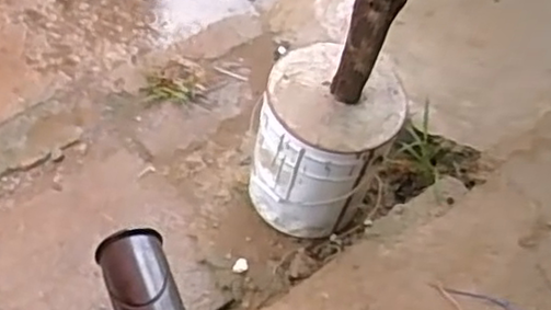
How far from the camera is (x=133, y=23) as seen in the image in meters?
2.166

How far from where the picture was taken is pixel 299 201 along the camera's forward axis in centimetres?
160.6

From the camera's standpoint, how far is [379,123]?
4.935ft

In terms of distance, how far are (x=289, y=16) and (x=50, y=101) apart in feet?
2.377

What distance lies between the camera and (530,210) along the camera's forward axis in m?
1.659

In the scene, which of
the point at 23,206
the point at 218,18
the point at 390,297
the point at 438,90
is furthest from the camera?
the point at 218,18

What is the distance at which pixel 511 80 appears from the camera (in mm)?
1942

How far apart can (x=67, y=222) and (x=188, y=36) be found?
686mm

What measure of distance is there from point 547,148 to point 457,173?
0.226 m

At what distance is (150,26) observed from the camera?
7.092 ft

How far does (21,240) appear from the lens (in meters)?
1.706

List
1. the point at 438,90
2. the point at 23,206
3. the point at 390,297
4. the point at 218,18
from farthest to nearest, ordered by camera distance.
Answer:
the point at 218,18
the point at 438,90
the point at 23,206
the point at 390,297

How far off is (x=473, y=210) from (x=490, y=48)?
597 millimetres

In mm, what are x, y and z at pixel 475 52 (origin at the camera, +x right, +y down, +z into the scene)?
(551, -282, 2024)

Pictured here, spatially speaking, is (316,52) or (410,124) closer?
(316,52)

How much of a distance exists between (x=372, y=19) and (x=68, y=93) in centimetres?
100.8

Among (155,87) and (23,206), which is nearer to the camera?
(23,206)

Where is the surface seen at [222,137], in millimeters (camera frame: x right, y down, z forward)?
(-140, -47, 1945)

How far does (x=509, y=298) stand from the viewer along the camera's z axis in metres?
1.498

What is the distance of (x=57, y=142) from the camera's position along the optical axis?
6.279ft

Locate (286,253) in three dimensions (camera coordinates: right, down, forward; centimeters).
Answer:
(2.6, 23.5, 172.5)

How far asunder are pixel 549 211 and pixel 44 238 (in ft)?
3.858

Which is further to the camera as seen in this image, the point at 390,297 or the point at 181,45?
the point at 181,45
